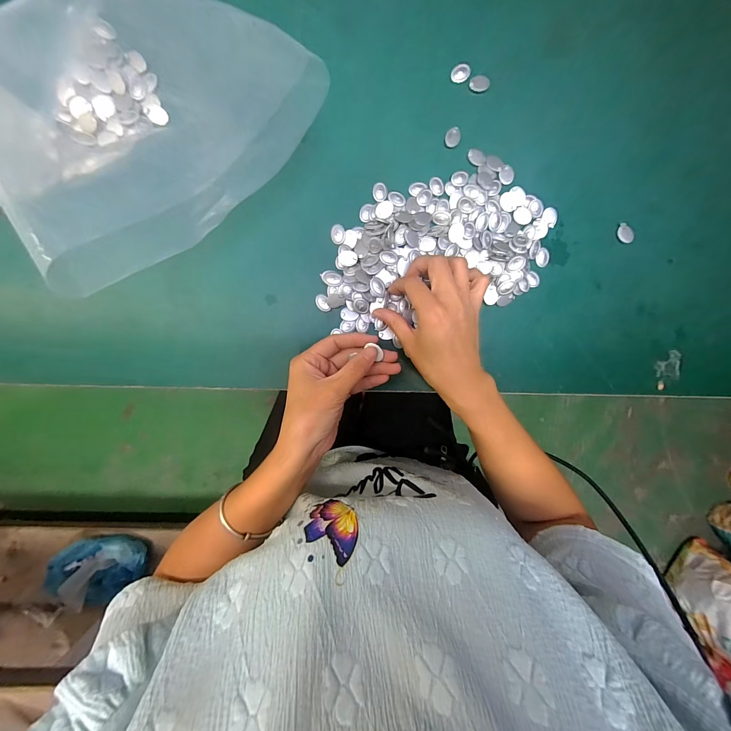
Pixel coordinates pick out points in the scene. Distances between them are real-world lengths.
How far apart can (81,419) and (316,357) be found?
4.119ft

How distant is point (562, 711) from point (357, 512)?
0.443 feet

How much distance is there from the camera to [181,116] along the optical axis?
0.932 ft

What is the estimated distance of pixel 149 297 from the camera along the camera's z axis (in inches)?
12.19

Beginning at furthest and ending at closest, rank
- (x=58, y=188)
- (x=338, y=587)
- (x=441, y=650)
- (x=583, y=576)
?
(x=58, y=188) > (x=583, y=576) > (x=338, y=587) > (x=441, y=650)

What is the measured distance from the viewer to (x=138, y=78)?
283 millimetres

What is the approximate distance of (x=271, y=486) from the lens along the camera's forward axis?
26.4 centimetres

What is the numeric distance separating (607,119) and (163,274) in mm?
481

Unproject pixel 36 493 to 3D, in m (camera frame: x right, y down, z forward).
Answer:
(-1.172, 0.455, 1.097)

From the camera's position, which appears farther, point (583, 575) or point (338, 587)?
point (583, 575)

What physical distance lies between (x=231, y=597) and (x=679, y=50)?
64.1 cm

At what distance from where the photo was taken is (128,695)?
16.7cm

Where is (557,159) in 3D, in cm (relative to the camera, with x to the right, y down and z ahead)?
(19.9, -21.3, 32.0)

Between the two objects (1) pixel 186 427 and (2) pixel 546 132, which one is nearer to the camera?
(2) pixel 546 132

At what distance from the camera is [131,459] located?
1060mm

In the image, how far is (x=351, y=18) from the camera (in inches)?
11.59

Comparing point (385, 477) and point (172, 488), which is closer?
point (385, 477)

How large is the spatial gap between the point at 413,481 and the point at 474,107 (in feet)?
1.211

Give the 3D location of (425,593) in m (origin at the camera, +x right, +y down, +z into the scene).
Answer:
(0.036, 0.136, 0.183)

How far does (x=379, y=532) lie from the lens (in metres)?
0.205

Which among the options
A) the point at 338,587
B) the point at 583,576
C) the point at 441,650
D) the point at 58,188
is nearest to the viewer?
the point at 441,650

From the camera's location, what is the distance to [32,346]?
0.315m

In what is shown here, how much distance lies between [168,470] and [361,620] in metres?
1.192
